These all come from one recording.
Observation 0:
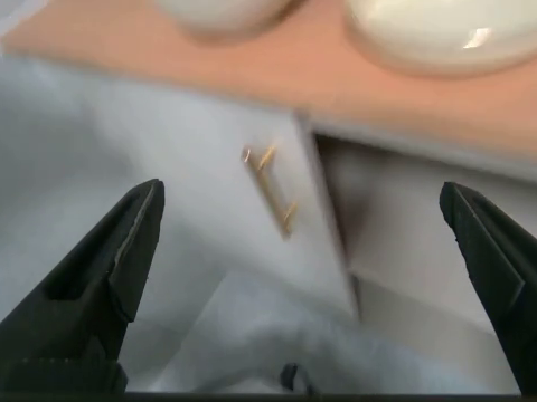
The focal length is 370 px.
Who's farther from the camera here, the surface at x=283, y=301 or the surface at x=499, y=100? The surface at x=283, y=301 lies farther out.
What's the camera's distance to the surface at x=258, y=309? Approximately 98.8 cm.
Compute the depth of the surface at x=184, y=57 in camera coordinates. Looks like 30.3 cm.
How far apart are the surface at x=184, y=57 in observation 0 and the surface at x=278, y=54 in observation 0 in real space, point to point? My estimate is 8.7 cm.
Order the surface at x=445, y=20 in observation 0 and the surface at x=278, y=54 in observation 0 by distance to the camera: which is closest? Going with the surface at x=445, y=20 in observation 0.
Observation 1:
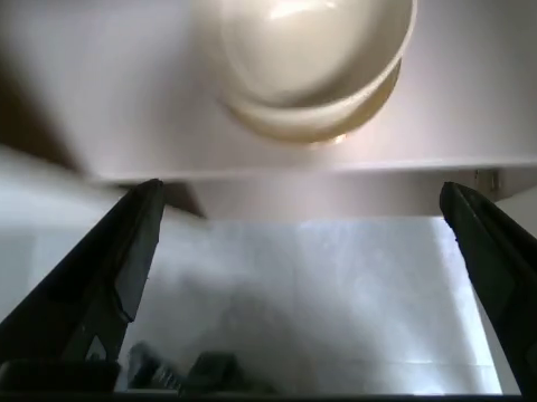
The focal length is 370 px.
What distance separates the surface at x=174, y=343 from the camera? Somewhere near 70.0 cm.
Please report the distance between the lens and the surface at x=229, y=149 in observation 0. The depth is 37.2 cm.
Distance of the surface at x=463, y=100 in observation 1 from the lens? Close to 26.6 cm.
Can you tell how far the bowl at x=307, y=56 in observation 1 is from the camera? Looks like 25.2 cm.
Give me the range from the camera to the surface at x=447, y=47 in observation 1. Its depth is about 26.3 cm.
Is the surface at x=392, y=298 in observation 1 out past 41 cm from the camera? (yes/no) yes
